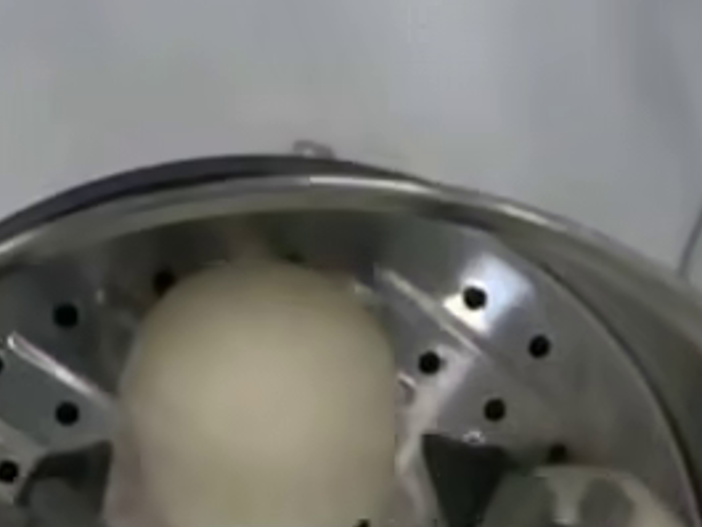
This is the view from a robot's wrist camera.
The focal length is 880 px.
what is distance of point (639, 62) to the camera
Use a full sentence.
The camera sees point (639, 62) at a depth of 42.4 cm.
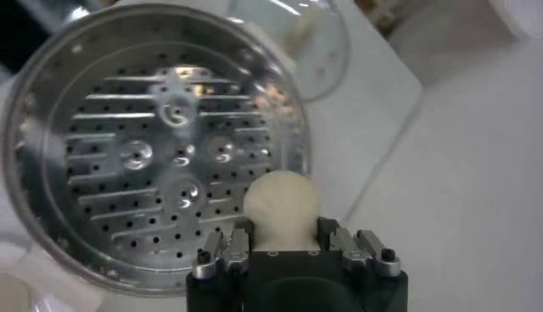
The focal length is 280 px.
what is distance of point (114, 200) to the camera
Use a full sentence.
The camera sees point (114, 200) at a depth of 31.9 cm.
